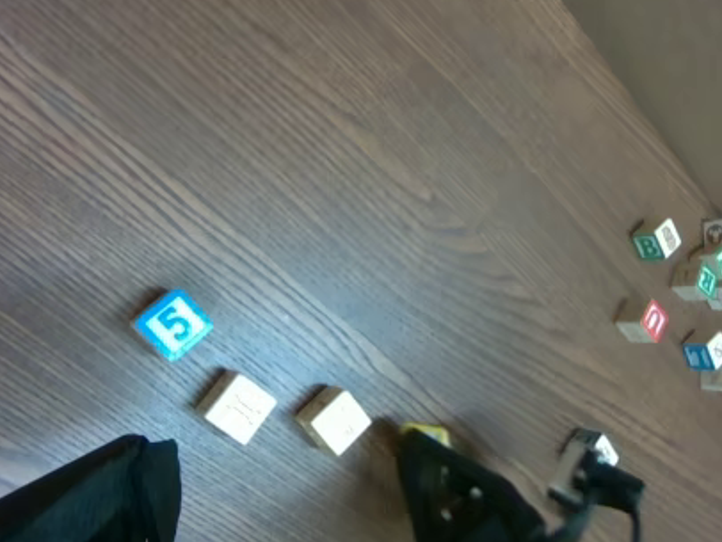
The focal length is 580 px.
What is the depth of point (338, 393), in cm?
36.6
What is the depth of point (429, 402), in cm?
43.3
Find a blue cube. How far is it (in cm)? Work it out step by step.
Location: (169, 324)
Endpoints: (152, 303), (195, 346)
Span in pixels = √((195 − 152)² + (346 − 303)²) = 61 px
True span ≈ 3.2 cm
Distance = focal length × true span / span in pixels = 580 × 3.2 / 61 = 30.4 cm
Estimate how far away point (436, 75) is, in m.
0.462
